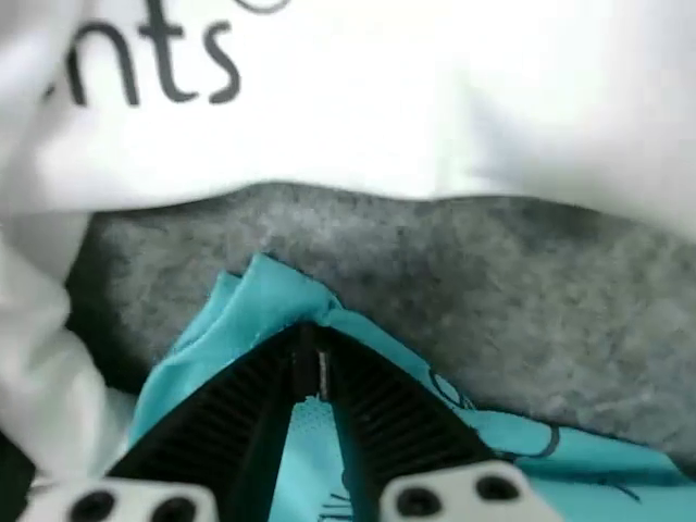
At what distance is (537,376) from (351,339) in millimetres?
54

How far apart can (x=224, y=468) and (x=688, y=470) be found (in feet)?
0.466

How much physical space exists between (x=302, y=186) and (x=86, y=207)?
45mm

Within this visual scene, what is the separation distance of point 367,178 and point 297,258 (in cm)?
3.2

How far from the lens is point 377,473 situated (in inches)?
3.22

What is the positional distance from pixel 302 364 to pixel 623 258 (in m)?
0.080

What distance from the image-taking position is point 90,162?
9.6cm

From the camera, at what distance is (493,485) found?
0.254 feet

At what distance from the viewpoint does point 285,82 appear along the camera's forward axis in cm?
9.1

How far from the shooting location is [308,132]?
0.094 metres

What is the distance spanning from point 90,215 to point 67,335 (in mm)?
32

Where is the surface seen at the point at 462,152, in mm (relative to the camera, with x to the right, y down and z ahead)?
(25, -20, 95)

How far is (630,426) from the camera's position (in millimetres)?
140

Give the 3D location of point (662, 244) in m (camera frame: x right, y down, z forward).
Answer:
(0.077, -0.003, 0.116)

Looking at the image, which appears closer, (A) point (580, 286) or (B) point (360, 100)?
(B) point (360, 100)

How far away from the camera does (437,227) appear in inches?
4.54

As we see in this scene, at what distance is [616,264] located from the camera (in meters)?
0.119

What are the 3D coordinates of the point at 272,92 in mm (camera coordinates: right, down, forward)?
(-11, -30, 91)

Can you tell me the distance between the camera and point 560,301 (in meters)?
0.123

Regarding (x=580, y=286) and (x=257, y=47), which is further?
(x=580, y=286)
